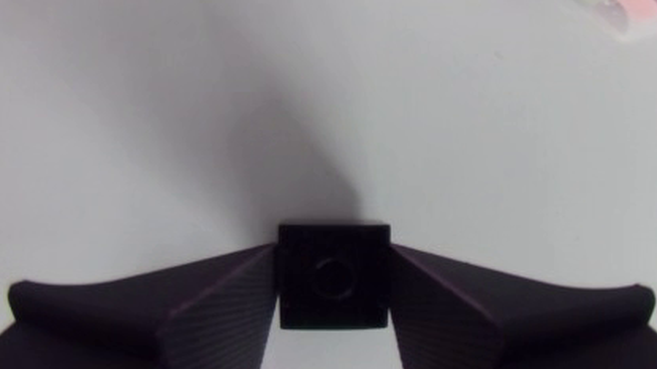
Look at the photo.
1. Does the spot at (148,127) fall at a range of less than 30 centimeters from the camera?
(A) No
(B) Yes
B
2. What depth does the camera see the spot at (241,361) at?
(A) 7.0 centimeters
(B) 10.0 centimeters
A
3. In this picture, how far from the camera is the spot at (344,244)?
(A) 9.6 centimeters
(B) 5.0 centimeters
A
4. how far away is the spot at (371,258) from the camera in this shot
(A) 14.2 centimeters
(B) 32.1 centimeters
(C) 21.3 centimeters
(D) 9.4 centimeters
D
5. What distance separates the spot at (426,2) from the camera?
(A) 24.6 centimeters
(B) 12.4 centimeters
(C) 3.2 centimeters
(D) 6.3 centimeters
B
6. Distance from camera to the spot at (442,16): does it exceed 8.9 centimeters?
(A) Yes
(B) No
A
